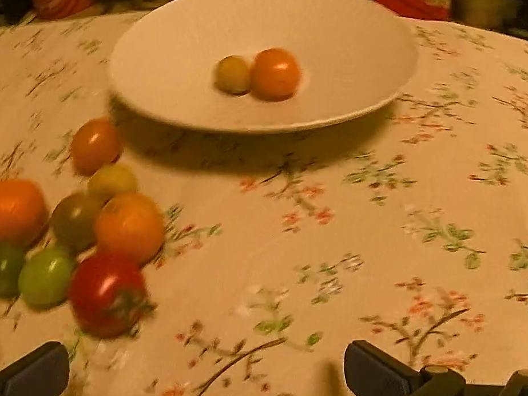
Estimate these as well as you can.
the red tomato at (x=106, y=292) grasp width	35mm
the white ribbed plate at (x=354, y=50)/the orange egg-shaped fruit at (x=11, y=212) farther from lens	the white ribbed plate
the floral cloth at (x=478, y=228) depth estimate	187mm
